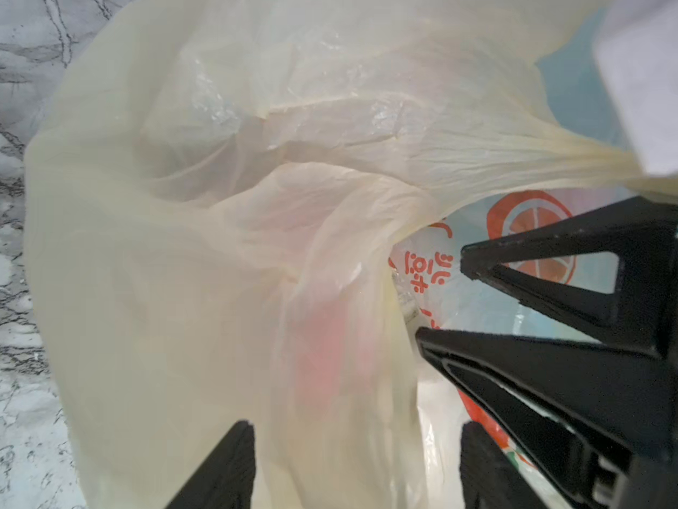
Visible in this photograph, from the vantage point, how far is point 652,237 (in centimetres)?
10.6

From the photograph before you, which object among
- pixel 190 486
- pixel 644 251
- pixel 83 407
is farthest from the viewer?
pixel 83 407

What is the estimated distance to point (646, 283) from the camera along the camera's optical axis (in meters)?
0.11

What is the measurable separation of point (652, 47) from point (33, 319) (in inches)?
12.18

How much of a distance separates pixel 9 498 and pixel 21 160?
0.633 feet

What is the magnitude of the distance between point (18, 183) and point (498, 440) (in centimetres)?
33.3

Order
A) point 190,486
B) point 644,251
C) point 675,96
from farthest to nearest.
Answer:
point 644,251 > point 190,486 > point 675,96

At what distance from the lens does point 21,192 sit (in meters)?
0.24

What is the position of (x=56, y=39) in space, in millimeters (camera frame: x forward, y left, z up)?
(253, 198, 142)

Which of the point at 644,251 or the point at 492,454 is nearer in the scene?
the point at 492,454

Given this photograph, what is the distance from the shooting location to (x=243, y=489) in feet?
0.29

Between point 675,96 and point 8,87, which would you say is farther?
point 8,87

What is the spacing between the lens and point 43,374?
0.24 meters

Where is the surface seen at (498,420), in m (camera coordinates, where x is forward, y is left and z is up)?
(0.121, -0.053, -0.051)

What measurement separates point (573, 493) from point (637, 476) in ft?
0.13

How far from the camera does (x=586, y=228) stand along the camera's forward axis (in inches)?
4.65

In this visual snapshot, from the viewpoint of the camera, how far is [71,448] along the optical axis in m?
0.24

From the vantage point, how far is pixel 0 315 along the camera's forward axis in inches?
9.16

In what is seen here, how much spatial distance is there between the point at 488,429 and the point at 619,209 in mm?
147

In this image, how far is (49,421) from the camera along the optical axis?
23.5cm

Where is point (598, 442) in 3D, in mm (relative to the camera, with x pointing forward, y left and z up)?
(77, -55, -37)

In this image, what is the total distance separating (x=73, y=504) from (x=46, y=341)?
9.4cm

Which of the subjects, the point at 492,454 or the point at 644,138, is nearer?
the point at 644,138
